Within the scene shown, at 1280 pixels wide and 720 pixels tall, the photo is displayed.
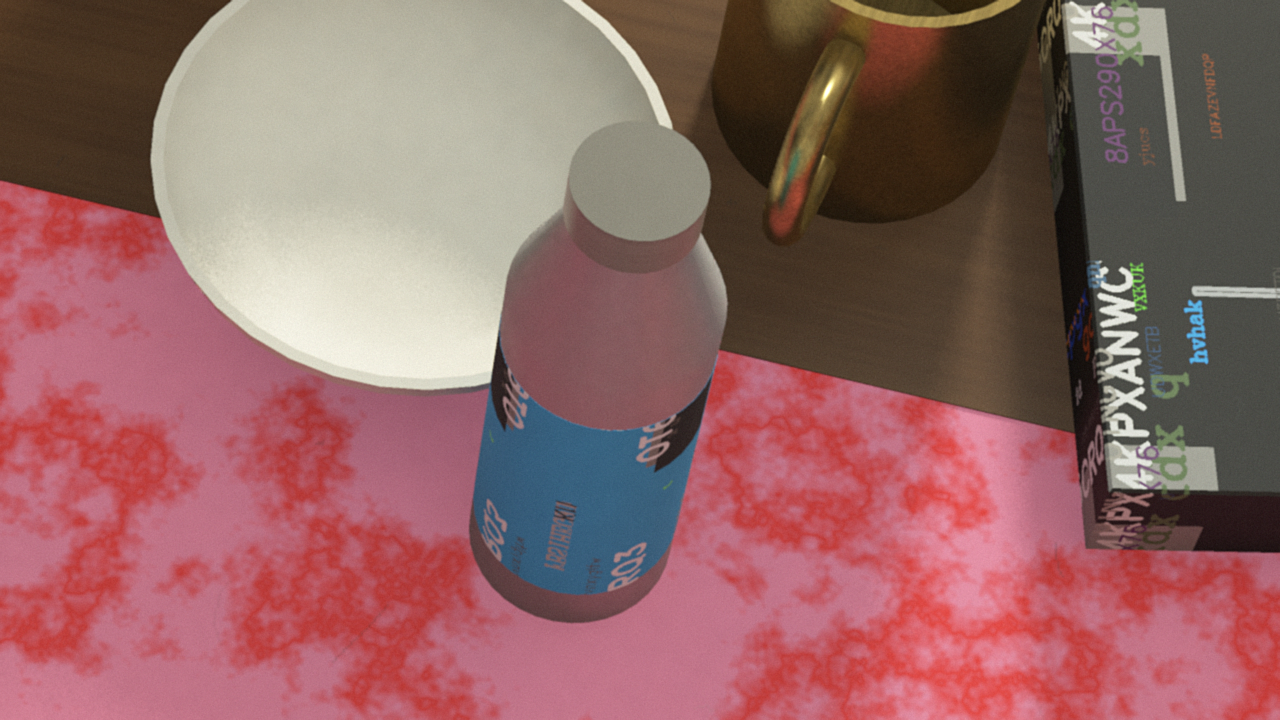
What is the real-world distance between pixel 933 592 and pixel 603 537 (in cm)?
9.6

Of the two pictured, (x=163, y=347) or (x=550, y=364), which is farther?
(x=163, y=347)

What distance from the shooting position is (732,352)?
1.09 m

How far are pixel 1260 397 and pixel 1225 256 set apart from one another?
4.0 cm

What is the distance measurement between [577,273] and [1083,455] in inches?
7.46

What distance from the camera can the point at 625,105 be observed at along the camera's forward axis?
3.577ft

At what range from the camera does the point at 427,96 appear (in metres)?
1.11

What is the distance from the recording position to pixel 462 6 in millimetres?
1104

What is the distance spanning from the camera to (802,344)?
1.09 meters

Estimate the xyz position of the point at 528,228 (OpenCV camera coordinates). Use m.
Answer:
(-0.028, -0.033, 1.094)

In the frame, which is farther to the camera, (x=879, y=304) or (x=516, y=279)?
(x=879, y=304)

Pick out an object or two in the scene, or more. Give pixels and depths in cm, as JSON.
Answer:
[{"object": "mug", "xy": [866, 102], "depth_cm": 106.4}, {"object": "bottle", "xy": [600, 381], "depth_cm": 94.8}]

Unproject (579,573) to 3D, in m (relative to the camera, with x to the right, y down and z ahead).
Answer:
(-0.014, 0.050, 1.022)

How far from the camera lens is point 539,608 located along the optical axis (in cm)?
104.0

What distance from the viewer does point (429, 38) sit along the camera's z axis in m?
1.11

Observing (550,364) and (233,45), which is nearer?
(550,364)

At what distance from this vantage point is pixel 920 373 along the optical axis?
3.574 feet

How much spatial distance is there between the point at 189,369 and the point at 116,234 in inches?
1.67
